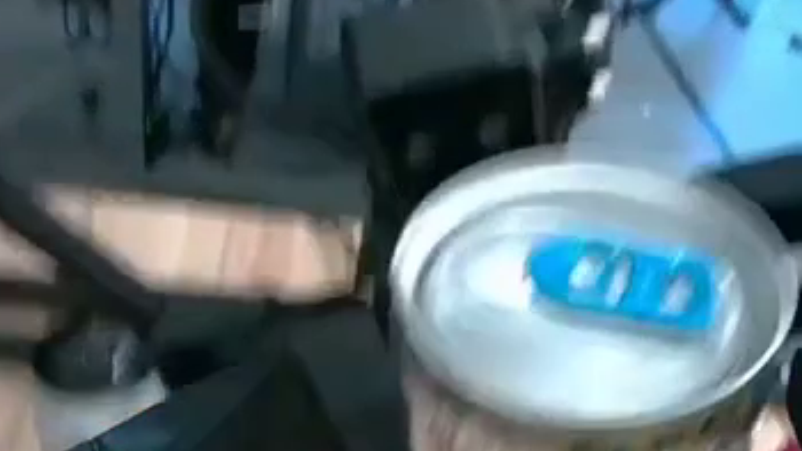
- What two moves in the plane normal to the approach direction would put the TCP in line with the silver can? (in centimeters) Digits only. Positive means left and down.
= (-0.2, -2.1)
